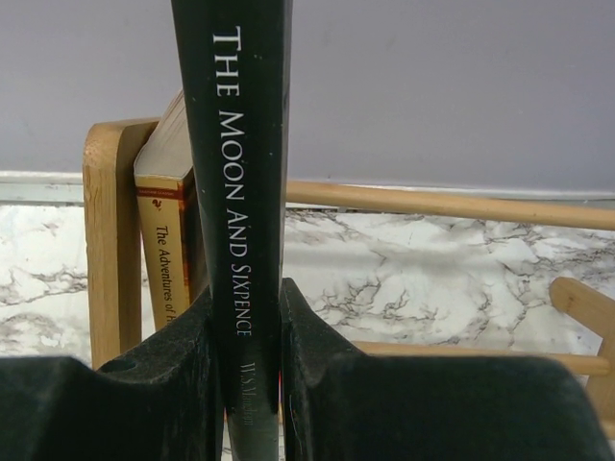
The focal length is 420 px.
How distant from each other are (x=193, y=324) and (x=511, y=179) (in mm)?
452

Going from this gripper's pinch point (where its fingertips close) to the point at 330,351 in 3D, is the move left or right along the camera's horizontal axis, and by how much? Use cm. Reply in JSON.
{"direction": "right", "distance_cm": 2.4}

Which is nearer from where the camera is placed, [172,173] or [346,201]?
[172,173]

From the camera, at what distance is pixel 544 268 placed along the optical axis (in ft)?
1.412

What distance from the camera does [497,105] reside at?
0.367m

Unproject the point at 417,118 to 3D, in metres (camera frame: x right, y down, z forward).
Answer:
(0.096, -0.098, 0.375)

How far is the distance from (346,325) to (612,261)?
29.0 cm

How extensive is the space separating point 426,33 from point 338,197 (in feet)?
0.437

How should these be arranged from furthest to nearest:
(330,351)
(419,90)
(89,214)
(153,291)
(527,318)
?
(527,318)
(419,90)
(153,291)
(89,214)
(330,351)

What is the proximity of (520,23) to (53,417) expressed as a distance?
353 millimetres

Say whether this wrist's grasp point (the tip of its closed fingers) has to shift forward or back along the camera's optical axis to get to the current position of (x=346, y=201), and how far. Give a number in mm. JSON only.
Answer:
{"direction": "forward", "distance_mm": 135}

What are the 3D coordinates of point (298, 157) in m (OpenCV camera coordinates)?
(-0.010, -0.072, 0.409)

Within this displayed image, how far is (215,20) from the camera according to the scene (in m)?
0.057

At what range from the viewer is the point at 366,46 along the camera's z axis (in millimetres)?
305

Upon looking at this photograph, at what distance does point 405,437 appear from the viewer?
0.102ft

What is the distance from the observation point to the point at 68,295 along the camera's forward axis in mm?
341

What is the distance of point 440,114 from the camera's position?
37.3 centimetres

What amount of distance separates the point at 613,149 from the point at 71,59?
49.9cm

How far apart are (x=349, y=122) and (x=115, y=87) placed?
0.646 feet

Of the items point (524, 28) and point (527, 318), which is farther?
point (527, 318)

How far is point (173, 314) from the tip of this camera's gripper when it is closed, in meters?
0.054

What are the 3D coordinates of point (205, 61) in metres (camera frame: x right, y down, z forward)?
(-0.015, -0.025, 0.059)

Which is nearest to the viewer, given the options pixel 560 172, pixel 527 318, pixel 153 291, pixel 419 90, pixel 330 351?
pixel 330 351

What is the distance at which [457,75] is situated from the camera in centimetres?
33.5

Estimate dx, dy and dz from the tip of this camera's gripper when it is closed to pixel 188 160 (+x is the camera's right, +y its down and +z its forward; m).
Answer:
(-0.024, -0.045, 0.002)

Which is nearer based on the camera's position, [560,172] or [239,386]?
[239,386]

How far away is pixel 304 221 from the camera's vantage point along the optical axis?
41.4 centimetres
